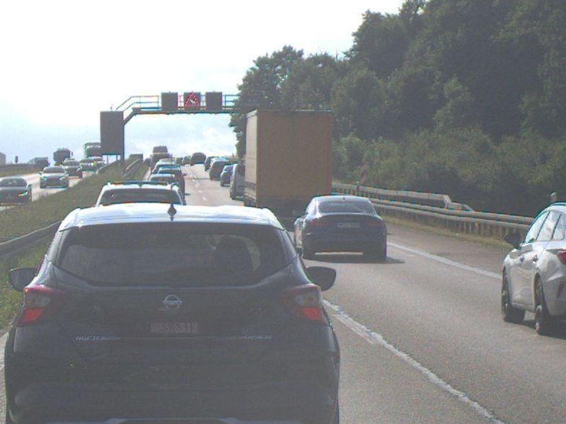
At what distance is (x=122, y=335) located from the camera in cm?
1228

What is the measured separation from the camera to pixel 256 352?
12323 millimetres

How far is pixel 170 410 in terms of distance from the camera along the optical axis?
12.2 meters

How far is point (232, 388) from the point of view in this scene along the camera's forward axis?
12252 millimetres

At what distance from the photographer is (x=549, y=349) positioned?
2513 centimetres

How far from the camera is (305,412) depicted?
40.2 ft

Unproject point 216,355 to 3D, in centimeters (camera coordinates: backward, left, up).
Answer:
(-1224, 33, -70)

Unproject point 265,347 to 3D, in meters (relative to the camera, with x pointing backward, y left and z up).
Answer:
(-12.29, 0.08, -0.67)

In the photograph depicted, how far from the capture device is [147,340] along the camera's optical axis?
12.3 metres

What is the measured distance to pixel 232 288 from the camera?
12304 mm

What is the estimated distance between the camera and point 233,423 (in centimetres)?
1230

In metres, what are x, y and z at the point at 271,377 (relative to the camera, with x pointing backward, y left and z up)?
(-12.35, 0.06, -0.82)
